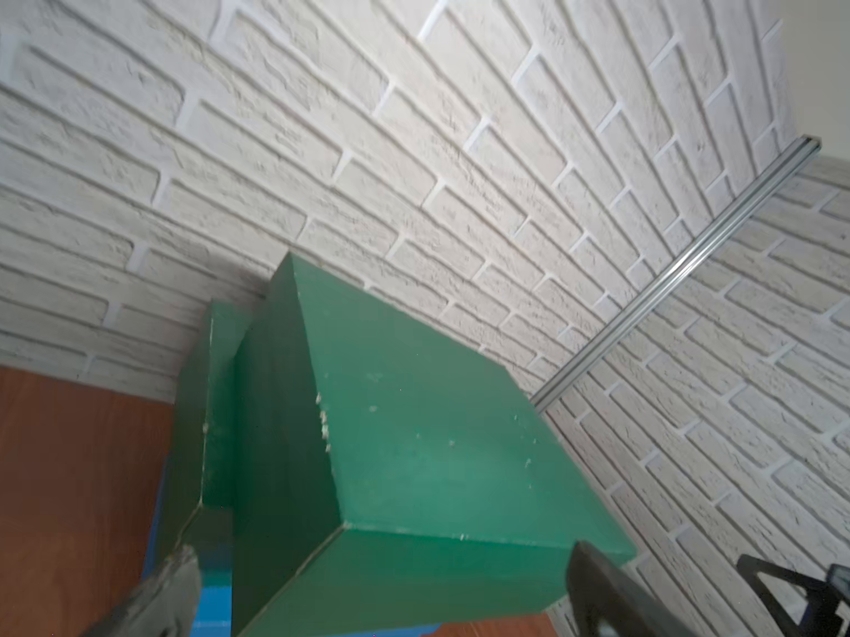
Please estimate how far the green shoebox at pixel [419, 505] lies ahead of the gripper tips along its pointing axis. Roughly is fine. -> 3 inches
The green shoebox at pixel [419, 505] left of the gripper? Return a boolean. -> false
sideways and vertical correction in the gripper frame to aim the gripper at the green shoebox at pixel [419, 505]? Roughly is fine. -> right 1 inch, then down 3 inches
